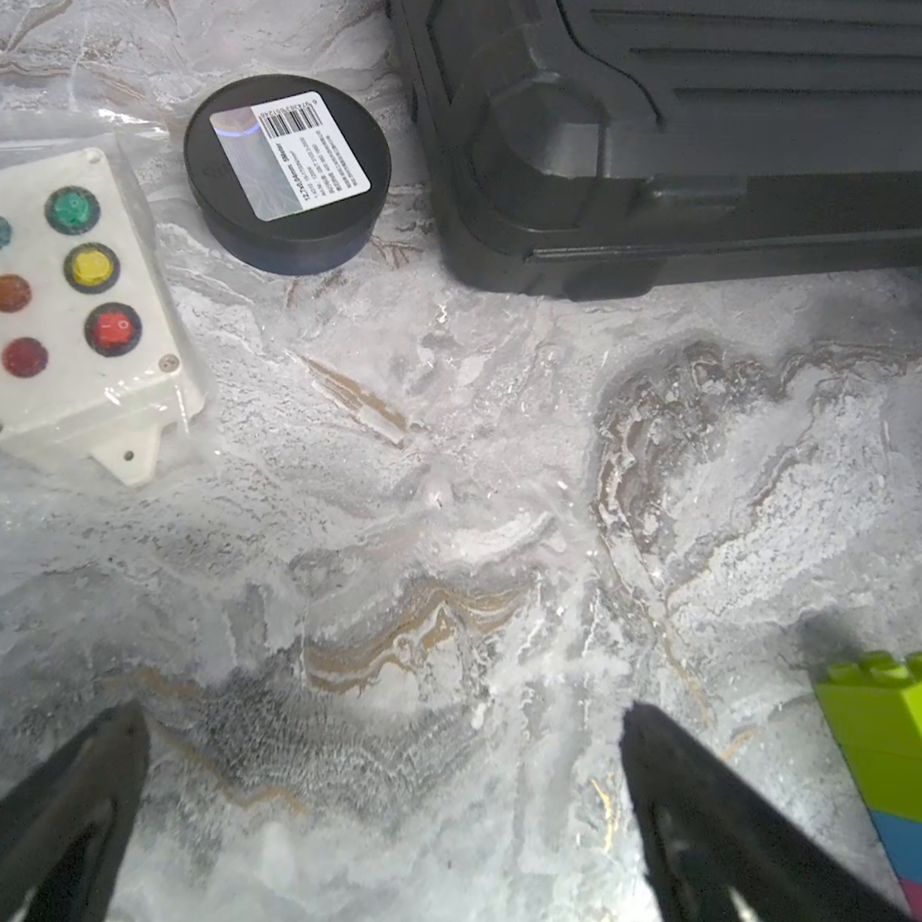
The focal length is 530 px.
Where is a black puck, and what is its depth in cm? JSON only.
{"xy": [288, 148], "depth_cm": 21.5}
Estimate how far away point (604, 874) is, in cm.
16.5
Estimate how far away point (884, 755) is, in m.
0.174
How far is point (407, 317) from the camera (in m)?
0.222
